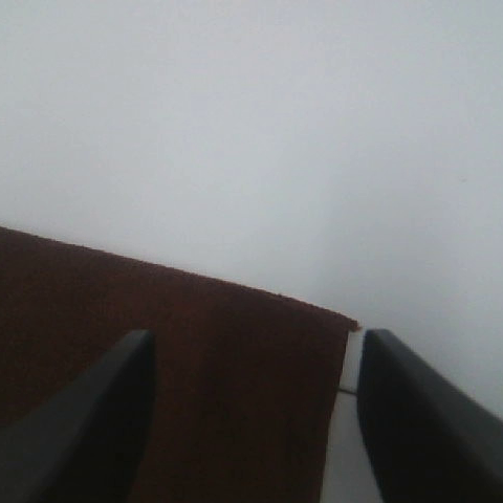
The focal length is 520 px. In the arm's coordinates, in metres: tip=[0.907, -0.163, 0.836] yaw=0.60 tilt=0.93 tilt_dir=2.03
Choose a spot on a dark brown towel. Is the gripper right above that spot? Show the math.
Dark brown towel: pixel (23, 309)
Where the gripper would land: (210, 438)
Offset right in the image ≈ -0.072 m
Offset up in the image ≈ 0.045 m
Image right, in the arm's axes = (cos(yaw), sin(yaw)) = (cos(0.60), sin(0.60)) = (0.825, 0.565)
Image up, in the arm's axes = (-sin(yaw), cos(yaw)) = (-0.565, 0.825)
Move = offset right × image right + offset up × image up = -0.072 × (0.825, 0.565) + 0.045 × (-0.565, 0.825) = (-0.085, -0.004) m
Target = tip + move = (0.907, -0.163) + (-0.085, -0.004) = (0.822, -0.167) m
Length of the move = √((-0.085)² + (-0.004)²) = 0.085 m
Lined up (within 0.02 m)? 0.085 ≥ 0.02, so no
